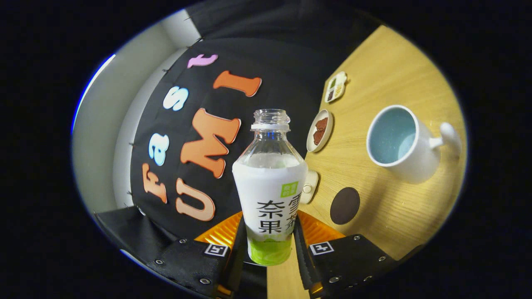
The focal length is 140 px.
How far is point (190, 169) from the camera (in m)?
0.678
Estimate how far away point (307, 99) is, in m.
0.686
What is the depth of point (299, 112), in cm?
68.1
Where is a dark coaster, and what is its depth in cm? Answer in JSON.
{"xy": [345, 205], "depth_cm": 22.1}
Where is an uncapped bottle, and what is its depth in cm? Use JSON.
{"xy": [270, 195], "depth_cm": 8.5}
